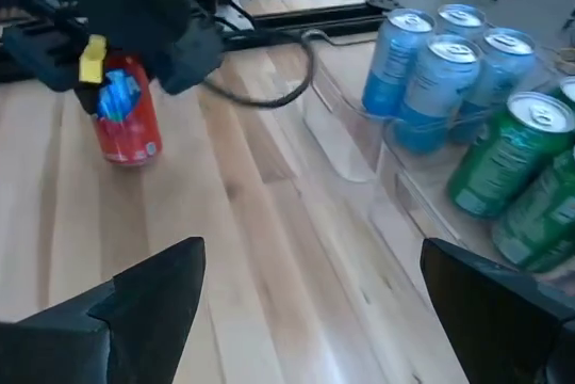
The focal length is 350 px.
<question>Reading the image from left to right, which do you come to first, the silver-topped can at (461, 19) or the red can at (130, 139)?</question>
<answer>the red can</answer>
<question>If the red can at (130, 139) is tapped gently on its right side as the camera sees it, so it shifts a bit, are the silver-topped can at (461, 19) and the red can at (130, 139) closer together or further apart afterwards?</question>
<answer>further apart</answer>
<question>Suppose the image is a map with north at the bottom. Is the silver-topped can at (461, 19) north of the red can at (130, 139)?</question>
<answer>no</answer>
